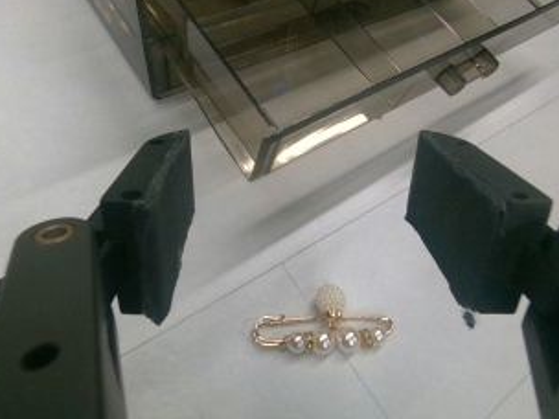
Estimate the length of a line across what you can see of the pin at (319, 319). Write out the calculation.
Actual span ≈ 5.4 cm
Edge pixels: (258, 319), (390, 319)
Apparent span = 390 - 258 = 132 px
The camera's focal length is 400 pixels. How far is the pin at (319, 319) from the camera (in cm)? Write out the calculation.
Distance from the camera = focal length · actual span / apparent span = 400 · 5.4 / 132 = 16.4 cm
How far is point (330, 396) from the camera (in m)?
0.146
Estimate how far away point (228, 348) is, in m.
0.148
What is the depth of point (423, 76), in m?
0.166
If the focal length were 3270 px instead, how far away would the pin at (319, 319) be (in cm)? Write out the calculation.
Distance from the camera = focal length · actual span / apparent span = 3270 · 5.4 / 132 = 133.8 cm
